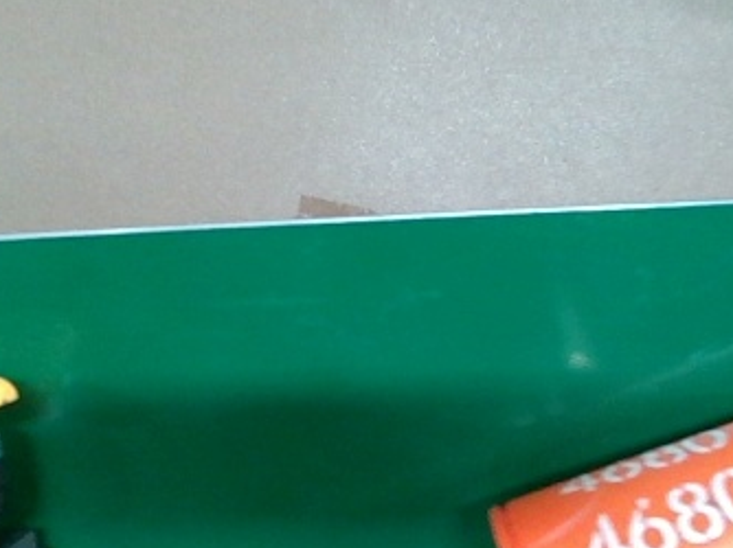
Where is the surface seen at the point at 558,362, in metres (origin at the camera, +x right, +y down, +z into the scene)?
(0.043, 0.020, 0.188)

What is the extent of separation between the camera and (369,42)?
0.263 metres

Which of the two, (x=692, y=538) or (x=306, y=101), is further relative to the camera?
(x=306, y=101)

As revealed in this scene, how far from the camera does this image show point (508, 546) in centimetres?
16.7

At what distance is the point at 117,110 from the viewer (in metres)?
0.269

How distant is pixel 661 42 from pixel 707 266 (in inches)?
3.84

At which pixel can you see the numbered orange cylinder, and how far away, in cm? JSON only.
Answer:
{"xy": [729, 546], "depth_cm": 15.6}

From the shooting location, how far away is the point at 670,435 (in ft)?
0.612

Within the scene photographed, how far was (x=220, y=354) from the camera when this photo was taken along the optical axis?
0.194 metres

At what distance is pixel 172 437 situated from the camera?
194mm

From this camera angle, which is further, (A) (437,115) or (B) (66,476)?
(A) (437,115)

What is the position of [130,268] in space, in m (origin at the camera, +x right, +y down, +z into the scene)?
(-0.053, -0.001, 0.195)

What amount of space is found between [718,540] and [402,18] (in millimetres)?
175

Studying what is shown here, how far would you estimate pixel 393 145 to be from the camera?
0.860 ft

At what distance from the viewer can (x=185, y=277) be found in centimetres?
19.4

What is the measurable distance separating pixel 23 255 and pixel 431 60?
0.433 feet

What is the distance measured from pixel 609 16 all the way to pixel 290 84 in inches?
3.84

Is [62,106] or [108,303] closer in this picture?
[108,303]
